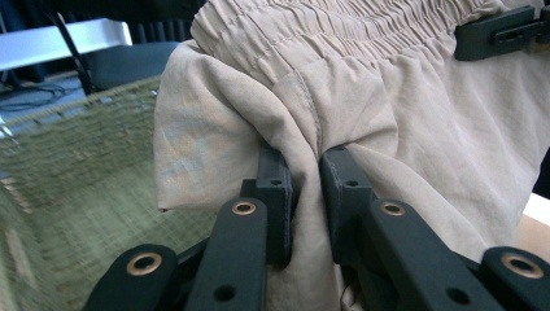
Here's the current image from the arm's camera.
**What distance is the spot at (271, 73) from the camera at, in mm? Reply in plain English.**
The spot at (271, 73) appears at a camera distance of 98 mm.

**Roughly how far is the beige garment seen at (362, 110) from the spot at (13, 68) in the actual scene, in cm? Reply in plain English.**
The Euclidean distance from the beige garment seen at (362, 110) to the spot at (13, 68) measures 217.9 cm.

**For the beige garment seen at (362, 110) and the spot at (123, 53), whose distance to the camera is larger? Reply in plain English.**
Depth comparison of the beige garment seen at (362, 110) and the spot at (123, 53): the farther is the spot at (123, 53).

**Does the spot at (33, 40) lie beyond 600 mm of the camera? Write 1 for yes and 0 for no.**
1

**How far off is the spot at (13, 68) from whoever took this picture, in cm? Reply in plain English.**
Relative to the camera, the spot at (13, 68) sits at a depth of 159.1 cm.

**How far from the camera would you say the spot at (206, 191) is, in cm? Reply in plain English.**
The distance between the lens and the spot at (206, 191) is 10.0 cm.

